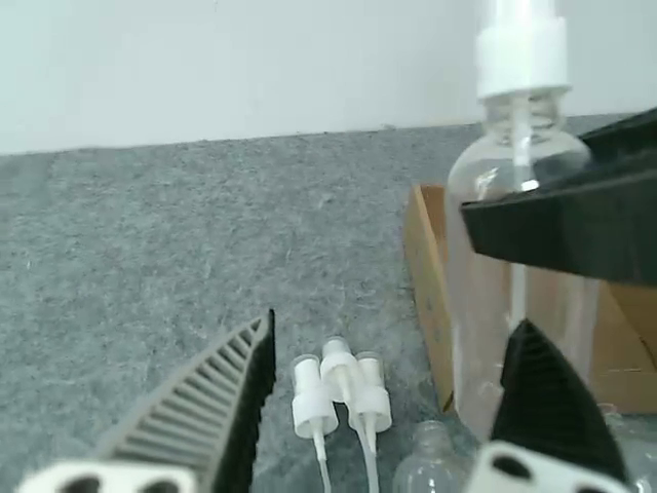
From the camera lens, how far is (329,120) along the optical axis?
19.95 inches

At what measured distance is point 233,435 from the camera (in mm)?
84

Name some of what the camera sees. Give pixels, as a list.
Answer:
- capped bottle [482,329]

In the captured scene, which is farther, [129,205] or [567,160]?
[129,205]

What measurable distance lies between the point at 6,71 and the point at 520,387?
0.498 m

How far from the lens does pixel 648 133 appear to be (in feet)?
0.412

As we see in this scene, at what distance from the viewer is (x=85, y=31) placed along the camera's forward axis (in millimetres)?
406

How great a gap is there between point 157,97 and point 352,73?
195 millimetres

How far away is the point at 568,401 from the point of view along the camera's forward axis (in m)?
0.090

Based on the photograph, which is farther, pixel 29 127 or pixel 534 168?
pixel 29 127

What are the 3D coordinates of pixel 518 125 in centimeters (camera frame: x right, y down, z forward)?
(5.0, -3.3, 12.2)

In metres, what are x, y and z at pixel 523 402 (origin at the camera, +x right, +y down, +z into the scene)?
(0.038, 0.029, 0.090)

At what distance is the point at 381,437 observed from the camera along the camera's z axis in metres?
0.239

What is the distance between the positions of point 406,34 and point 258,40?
0.144 m

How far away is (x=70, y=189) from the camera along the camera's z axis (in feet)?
1.278

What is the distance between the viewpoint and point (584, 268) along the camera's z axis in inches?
3.41

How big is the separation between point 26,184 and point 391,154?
319 mm

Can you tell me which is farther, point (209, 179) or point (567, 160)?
point (209, 179)
